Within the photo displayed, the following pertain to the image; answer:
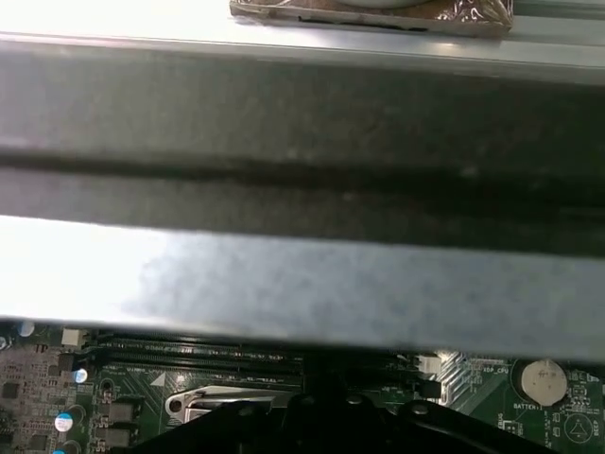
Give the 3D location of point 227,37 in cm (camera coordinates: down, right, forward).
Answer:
(-11.2, -4.2, 21.4)

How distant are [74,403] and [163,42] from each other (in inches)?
7.61

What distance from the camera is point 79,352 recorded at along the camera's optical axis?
15.4 cm

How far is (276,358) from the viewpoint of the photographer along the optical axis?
16.7cm

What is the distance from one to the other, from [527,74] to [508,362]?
16.3 centimetres

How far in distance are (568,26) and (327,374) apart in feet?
0.787

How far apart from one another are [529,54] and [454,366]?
7.15 inches

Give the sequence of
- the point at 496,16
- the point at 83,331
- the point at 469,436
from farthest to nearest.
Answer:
1. the point at 496,16
2. the point at 83,331
3. the point at 469,436

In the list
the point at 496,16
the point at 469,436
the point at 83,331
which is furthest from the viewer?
the point at 496,16

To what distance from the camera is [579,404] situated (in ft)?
0.543

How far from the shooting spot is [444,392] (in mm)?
166

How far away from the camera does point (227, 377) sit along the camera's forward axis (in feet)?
0.544

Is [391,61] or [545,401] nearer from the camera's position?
[545,401]

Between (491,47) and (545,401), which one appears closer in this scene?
(545,401)

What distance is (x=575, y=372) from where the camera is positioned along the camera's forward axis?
16.7 cm

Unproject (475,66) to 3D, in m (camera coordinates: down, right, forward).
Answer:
(-0.095, 0.101, 0.215)

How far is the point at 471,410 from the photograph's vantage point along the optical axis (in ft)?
0.542

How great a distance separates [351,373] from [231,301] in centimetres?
13.3

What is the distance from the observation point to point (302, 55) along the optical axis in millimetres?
214

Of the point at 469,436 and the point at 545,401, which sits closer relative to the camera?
the point at 469,436

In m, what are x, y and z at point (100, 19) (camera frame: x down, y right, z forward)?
(-0.123, -0.116, 0.216)

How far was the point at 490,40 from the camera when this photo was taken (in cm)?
21.6

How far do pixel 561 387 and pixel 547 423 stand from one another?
0.018 metres
